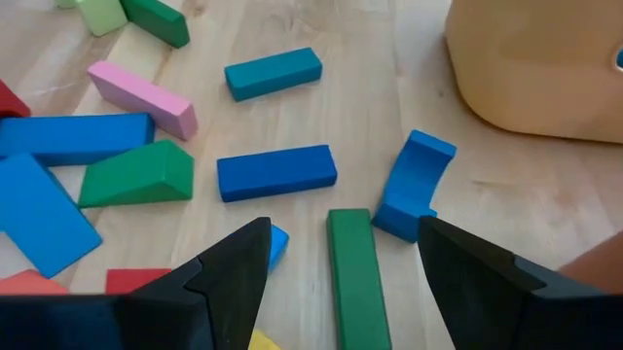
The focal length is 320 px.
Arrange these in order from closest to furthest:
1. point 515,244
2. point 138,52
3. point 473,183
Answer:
point 515,244
point 473,183
point 138,52

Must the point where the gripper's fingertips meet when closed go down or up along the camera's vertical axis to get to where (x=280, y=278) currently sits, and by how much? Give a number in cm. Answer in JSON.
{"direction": "down", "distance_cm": 3.8}

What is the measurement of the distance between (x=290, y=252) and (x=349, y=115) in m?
0.11

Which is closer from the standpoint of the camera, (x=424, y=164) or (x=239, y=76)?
(x=424, y=164)

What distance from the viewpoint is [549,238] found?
0.20 m

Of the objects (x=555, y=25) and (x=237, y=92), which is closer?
(x=555, y=25)

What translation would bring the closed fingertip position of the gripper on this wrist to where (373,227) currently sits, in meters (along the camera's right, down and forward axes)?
(0.026, 0.014, 0.084)

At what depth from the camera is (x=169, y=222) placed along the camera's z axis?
7.18 inches

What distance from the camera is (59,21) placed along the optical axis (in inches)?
10.23

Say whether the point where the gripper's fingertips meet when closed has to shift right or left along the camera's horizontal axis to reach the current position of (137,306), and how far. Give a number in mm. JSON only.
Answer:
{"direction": "left", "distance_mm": 34}

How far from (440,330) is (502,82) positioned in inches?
6.43

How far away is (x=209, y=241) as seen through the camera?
17.9 centimetres

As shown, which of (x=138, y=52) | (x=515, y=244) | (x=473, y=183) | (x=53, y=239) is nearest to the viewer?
(x=53, y=239)

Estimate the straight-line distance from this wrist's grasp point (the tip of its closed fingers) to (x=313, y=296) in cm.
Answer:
7.7

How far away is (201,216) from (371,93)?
0.16 m

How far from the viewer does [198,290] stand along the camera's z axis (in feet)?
0.20

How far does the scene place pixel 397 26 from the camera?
304mm

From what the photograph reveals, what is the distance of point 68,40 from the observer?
250 millimetres

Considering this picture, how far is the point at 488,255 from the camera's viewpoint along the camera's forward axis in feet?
0.25

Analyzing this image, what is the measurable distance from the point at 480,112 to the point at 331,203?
0.14m

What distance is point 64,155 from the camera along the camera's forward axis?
0.18 meters

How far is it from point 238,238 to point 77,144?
0.16m

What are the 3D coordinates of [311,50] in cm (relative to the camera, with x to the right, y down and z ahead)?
(-0.2, -10.0, 25.1)

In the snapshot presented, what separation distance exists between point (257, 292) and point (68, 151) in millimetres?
162

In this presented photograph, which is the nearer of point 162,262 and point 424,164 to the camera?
point 162,262

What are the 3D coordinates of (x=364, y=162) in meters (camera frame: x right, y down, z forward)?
(0.035, -0.008, 0.217)

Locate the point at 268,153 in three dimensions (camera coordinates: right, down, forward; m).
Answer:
(-0.028, -0.014, 0.197)
